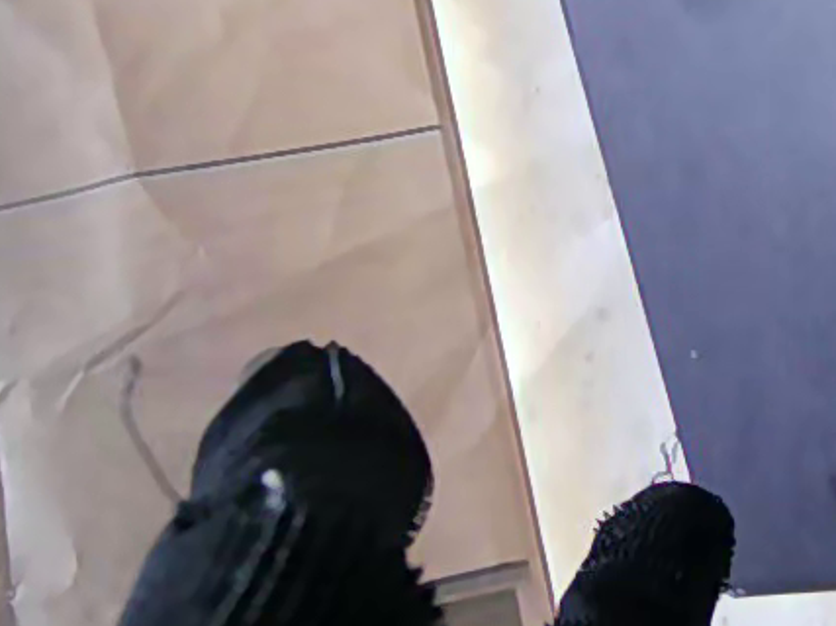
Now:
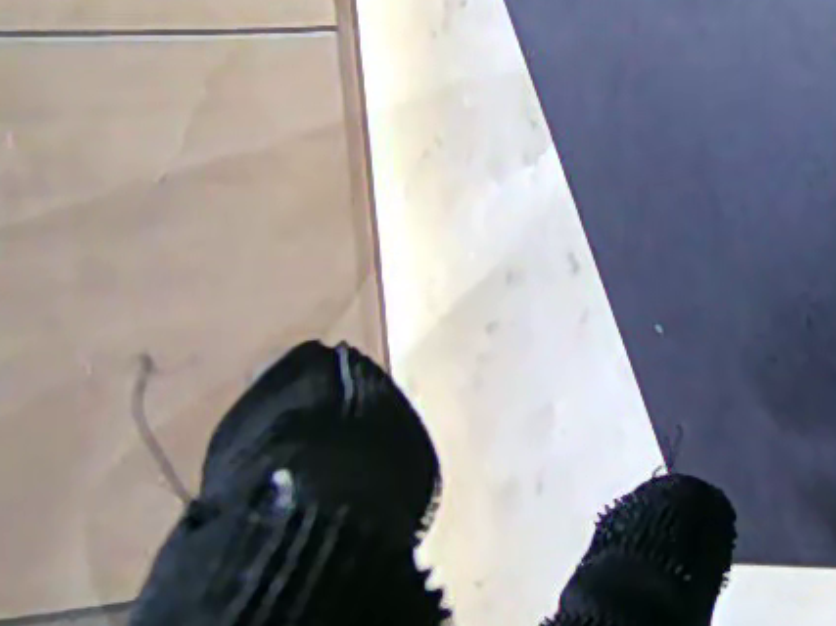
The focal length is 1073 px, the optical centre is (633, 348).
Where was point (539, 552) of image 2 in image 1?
hidden
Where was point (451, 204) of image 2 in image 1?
[548, 259]
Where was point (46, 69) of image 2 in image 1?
[220, 191]
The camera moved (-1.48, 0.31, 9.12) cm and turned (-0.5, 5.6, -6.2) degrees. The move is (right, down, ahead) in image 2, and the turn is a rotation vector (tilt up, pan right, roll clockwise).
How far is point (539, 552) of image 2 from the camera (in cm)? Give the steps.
Same point in image 1: hidden, so can't triangulate
Depth by eye ≈ 43.0 cm
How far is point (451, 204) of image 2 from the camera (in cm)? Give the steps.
Same point in image 1: (548, 259)
Lens distortion: small
With the camera's turn undone = (548, 259) rotated by (0.5, -5.6, 6.2) degrees = (452, 234)
Shift in y = 234 − 204 = 30 px
Pixels from centre = 234 − 348 = -114 px
Depth = (focal length × move down − pixels from centre × move ahead) ÷ shift = (1073 × 0.31 − (-114) × 9.12) ÷ 30 = (332.63 − (-1039.68)) ÷ 30 = 1372.31 ÷ 30 = 45.7 cm
